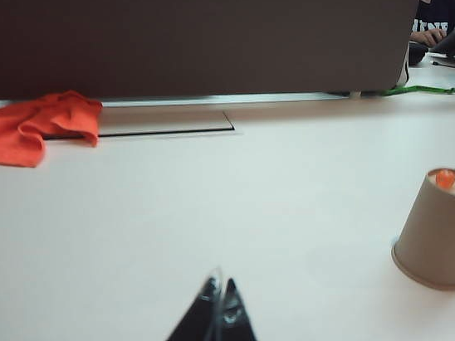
Relative to the end effector, the orange die falls on the right.
Lining my fingers up with the cup takes a sideways move of 0.165m to the right.
For the fingertips to be even with the orange die, the arm must advance 0.212m.
Along the gripper's pointing direction, the cup lies ahead of the fingertips by 0.185m.
